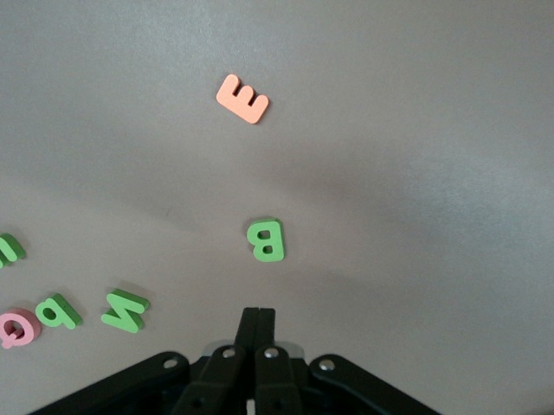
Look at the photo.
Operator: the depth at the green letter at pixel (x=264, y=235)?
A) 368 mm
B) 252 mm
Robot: B
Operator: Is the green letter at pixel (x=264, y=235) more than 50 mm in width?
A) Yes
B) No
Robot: B
